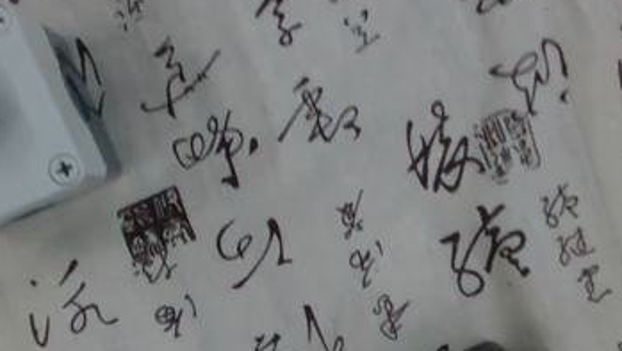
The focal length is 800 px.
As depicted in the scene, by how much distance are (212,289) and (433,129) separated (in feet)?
0.430

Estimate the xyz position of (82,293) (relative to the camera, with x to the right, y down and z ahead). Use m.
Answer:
(-0.109, 0.056, 0.378)

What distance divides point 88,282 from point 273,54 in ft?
0.459

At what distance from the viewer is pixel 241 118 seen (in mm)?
384

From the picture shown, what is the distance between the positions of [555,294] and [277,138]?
15.4cm

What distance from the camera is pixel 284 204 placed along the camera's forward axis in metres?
0.384

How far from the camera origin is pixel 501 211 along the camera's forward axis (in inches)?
15.29

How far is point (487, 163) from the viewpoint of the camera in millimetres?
388

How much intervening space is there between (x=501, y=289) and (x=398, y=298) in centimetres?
5.0

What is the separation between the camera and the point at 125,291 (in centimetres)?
38.0

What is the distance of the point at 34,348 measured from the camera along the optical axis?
37.8 centimetres

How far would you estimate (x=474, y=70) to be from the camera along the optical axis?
1.270 ft

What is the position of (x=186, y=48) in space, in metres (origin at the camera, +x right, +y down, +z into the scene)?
(-0.059, -0.060, 0.381)

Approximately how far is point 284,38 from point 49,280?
0.527 ft

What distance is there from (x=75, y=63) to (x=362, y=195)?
0.492ft

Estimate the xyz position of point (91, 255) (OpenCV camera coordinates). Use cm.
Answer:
(-10.4, 3.8, 37.8)

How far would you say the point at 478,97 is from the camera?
387 millimetres

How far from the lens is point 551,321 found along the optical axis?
0.391 meters
